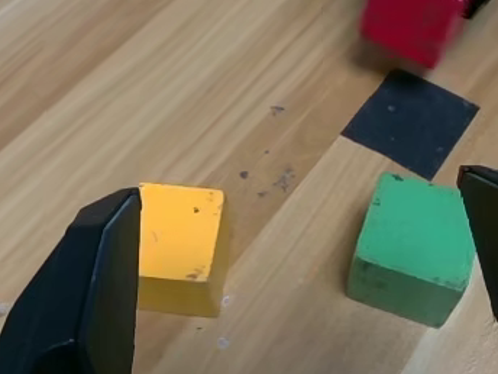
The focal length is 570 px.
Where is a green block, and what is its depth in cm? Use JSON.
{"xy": [413, 257], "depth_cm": 20.6}
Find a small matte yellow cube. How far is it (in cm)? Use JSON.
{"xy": [184, 232], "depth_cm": 21.9}
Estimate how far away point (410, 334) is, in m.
0.228
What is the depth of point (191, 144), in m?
0.290
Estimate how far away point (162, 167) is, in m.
0.283
